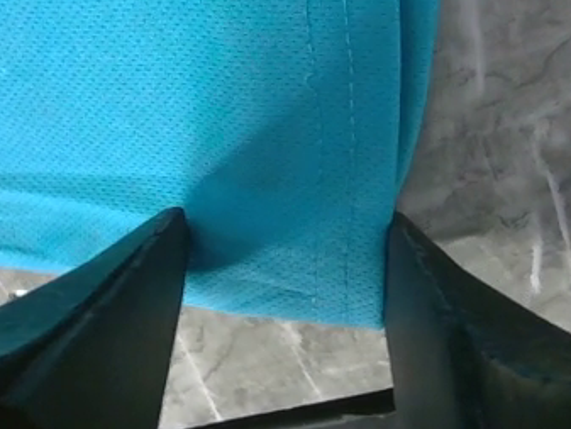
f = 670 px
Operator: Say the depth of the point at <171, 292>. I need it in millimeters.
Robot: 133
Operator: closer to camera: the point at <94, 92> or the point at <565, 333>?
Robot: point at <565, 333>
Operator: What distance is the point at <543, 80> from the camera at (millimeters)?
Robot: 117
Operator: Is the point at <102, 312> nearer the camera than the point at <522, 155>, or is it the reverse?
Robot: point at <102, 312>
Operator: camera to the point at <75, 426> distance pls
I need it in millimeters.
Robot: 82
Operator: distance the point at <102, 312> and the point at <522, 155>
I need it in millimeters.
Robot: 85
